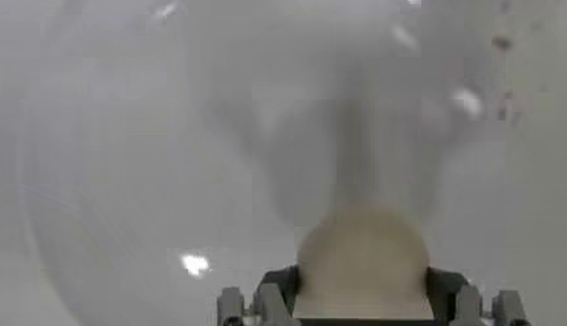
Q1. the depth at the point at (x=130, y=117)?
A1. 30.2 cm.

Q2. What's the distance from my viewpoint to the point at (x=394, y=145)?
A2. 31.0 cm.

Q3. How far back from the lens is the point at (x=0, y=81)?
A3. 30.7 cm.

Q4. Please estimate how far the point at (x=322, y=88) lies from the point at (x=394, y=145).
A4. 6.6 cm.

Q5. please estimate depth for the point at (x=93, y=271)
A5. 30.3 cm.

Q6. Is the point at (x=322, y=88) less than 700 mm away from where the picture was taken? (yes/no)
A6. Yes.

